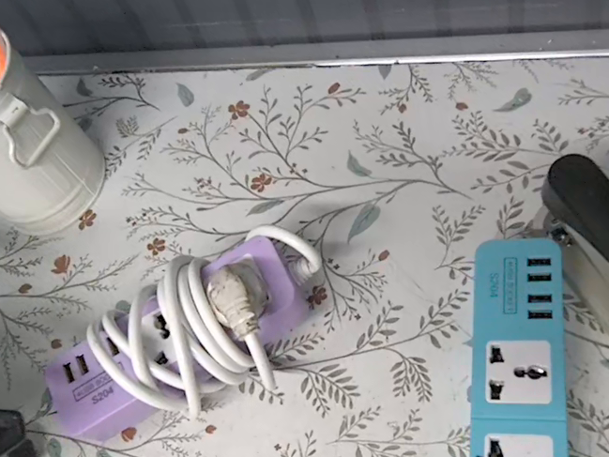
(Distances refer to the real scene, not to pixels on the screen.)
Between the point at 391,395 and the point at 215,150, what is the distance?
24.5cm

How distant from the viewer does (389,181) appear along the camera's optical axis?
453 mm

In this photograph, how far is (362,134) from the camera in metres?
0.483

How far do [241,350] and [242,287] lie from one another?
41 mm

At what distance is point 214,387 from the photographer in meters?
0.392

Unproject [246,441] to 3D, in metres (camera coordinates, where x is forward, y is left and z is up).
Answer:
(0.383, 0.036, -0.124)

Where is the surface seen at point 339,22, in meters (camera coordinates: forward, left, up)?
(0.552, -0.032, 0.155)

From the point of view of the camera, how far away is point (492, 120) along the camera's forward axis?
452mm

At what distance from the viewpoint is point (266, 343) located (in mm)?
414

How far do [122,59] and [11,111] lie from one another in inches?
7.09

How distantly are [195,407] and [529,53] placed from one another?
333 mm

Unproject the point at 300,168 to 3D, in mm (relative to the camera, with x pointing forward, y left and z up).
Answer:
(484, 1, 39)

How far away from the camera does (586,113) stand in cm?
43.1

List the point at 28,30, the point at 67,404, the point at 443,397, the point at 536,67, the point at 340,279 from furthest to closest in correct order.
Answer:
the point at 28,30 → the point at 536,67 → the point at 340,279 → the point at 67,404 → the point at 443,397

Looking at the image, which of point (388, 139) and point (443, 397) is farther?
point (388, 139)

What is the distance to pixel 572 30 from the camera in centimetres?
49.4

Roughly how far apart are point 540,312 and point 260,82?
306mm

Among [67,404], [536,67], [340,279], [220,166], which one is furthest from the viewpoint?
[220,166]

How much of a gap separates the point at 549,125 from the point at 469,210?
0.081 m

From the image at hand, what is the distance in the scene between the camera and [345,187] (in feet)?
1.516

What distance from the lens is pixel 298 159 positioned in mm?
489

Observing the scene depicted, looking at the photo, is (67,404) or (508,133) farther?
(508,133)

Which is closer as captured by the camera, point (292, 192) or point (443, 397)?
point (443, 397)
